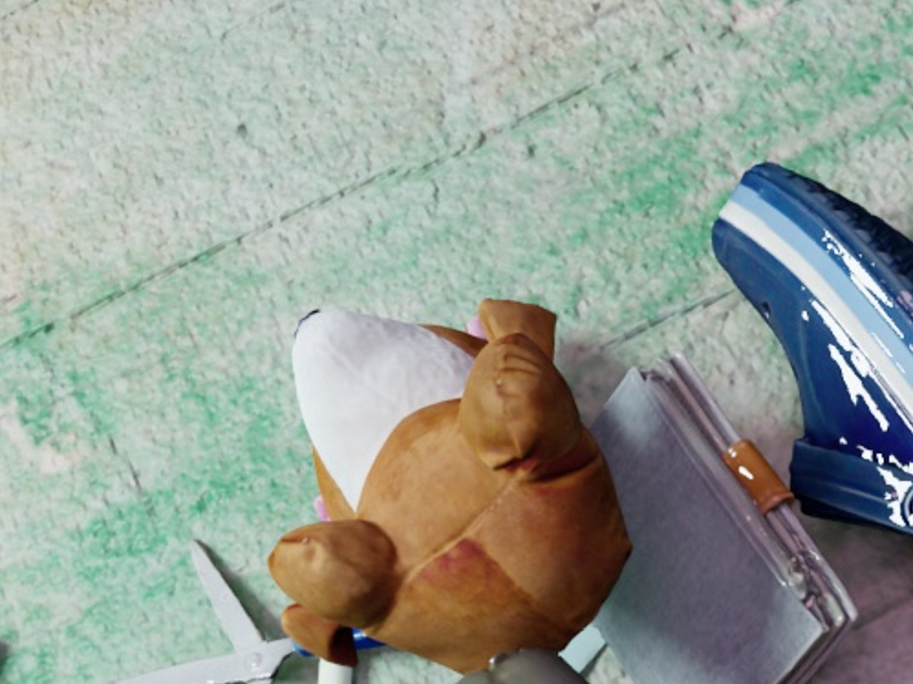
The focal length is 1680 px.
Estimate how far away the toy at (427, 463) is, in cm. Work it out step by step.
Edge pixels: (482, 302), (482, 669)
True size ≈ 13.2 cm
Size in pixels = 669 − 302 = 367 px
Depth = focal length × true size ÷ size in pixels = 1680 × 13.2 ÷ 367 = 60.4 cm
